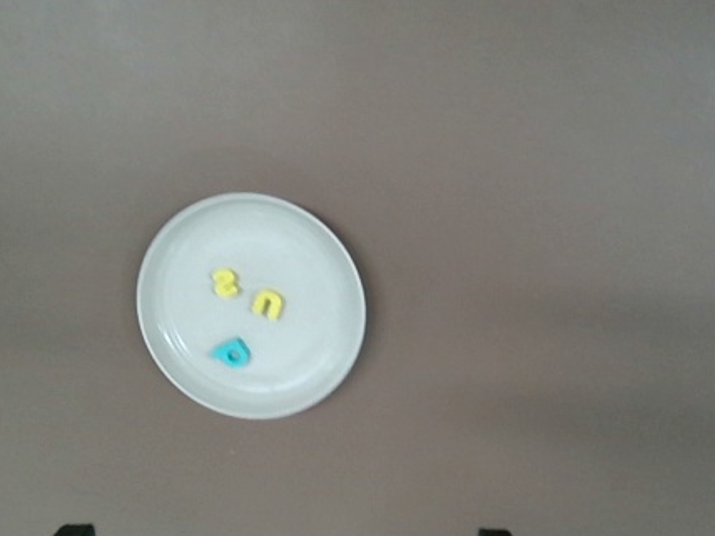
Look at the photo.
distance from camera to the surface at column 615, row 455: 580 millimetres.
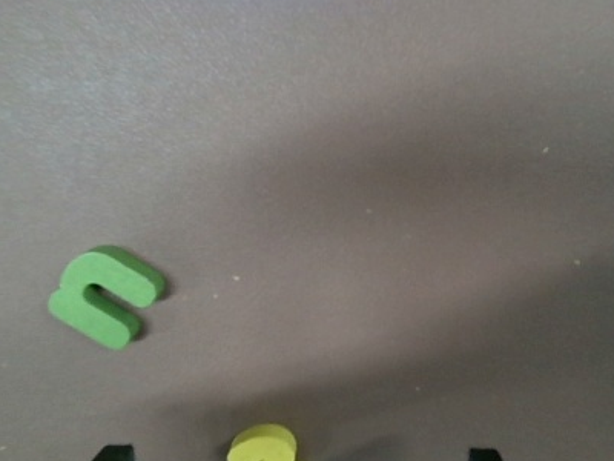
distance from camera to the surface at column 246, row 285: 169 millimetres.
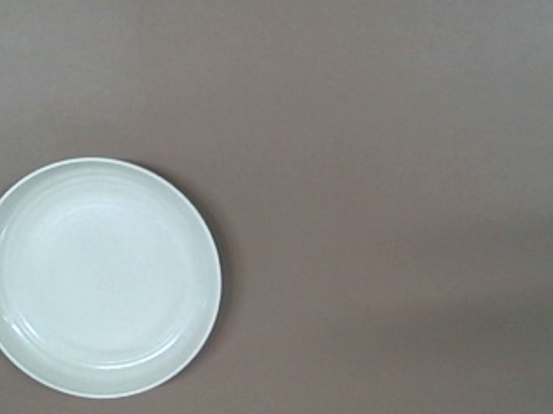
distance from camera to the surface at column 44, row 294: 552 millimetres.
